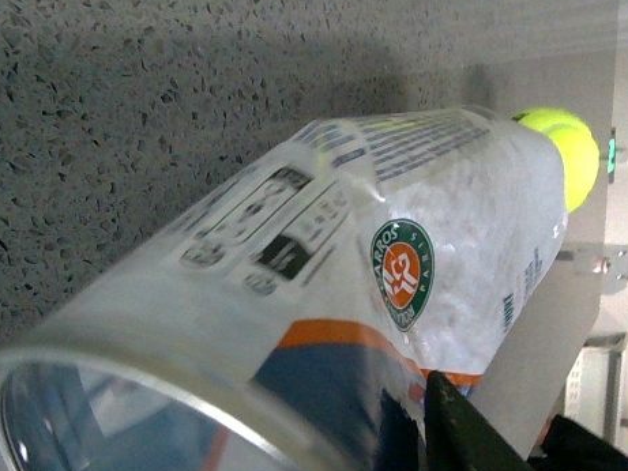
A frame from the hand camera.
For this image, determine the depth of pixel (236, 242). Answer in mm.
94 mm

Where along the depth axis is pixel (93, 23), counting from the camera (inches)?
4.7 in

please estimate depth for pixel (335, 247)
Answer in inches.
4.0 in

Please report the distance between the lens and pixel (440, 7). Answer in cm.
28.1 cm

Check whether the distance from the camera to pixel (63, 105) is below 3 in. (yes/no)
no

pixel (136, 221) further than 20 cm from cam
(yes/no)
no

